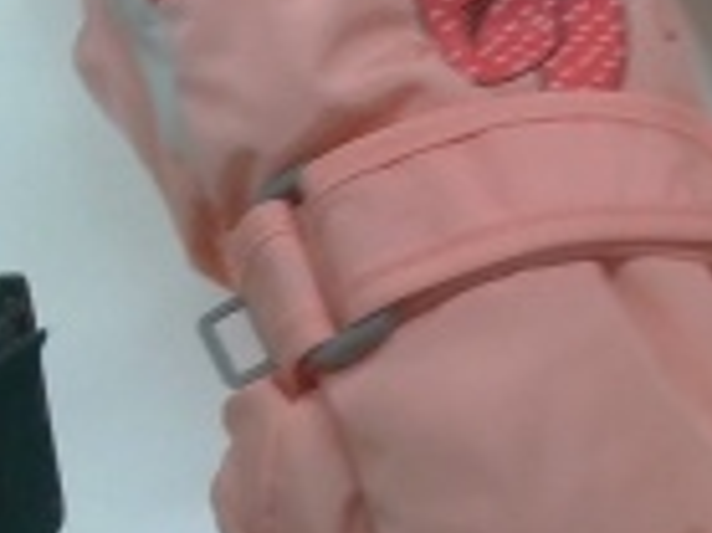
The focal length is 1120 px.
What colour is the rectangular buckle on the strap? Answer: The buckle is grey.
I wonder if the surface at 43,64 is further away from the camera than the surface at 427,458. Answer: Yep
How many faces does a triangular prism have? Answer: Five faces
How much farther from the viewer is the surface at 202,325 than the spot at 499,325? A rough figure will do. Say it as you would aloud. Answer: Ten centimetres
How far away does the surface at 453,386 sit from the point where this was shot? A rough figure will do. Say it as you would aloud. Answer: Thirteen centimetres
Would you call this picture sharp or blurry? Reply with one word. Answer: Blurry
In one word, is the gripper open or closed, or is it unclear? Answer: Unclear
